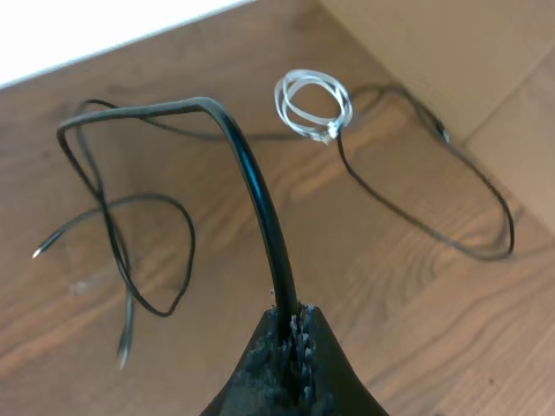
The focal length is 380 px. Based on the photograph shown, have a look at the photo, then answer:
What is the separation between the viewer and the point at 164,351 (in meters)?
0.387

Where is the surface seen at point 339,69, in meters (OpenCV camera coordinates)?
(0.098, -0.218, 0.589)

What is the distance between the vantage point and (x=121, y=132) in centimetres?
49.4

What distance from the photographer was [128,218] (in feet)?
1.456

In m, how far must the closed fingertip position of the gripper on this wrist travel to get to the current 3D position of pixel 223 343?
0.326

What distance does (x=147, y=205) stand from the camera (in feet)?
1.488

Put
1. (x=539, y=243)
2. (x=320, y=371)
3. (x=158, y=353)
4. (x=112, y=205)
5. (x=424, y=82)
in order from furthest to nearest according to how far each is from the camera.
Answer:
(x=424, y=82) > (x=539, y=243) > (x=112, y=205) > (x=158, y=353) > (x=320, y=371)

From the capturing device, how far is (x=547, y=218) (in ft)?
1.644

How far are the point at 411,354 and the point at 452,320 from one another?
68 millimetres

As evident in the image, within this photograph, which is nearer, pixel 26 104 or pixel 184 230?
pixel 184 230

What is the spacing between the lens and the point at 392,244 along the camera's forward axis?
1.540 ft

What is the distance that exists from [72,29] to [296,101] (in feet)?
1.035

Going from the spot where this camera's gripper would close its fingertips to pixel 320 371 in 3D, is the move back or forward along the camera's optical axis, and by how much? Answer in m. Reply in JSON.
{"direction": "back", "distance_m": 0.032}

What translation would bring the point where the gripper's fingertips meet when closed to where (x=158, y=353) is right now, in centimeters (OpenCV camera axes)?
(-12.3, 11.4, 29.1)

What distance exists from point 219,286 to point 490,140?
0.415m

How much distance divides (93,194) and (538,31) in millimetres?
537

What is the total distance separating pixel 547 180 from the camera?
47.4cm

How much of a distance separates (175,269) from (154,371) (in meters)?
0.106

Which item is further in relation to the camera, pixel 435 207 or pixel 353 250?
pixel 435 207

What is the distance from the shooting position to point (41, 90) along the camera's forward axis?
19.99 inches

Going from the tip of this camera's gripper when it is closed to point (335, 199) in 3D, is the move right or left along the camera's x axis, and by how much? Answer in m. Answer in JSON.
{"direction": "right", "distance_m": 0.075}

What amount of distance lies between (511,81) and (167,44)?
0.480 m

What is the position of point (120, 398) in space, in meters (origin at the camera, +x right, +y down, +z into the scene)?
(-0.152, 0.184, 0.364)

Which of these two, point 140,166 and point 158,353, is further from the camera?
point 140,166

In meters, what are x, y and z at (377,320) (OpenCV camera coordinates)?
(0.114, 0.129, 0.426)

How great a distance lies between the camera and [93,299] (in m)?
0.400

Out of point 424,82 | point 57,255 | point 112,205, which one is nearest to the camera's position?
point 57,255
